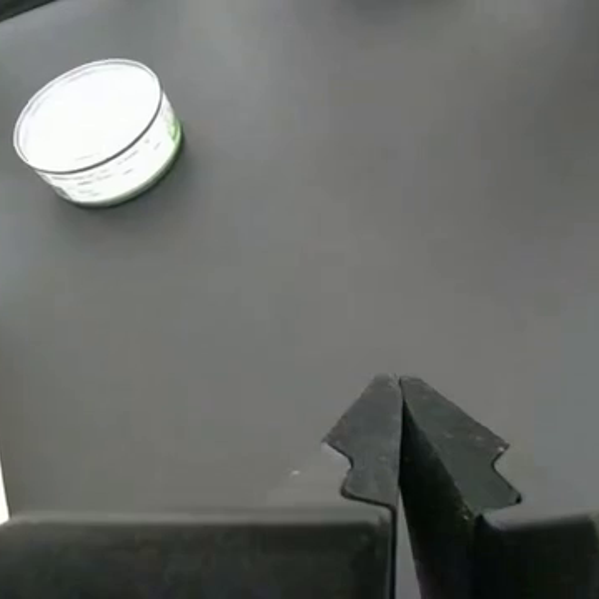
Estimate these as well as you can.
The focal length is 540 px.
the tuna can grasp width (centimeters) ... 7.9
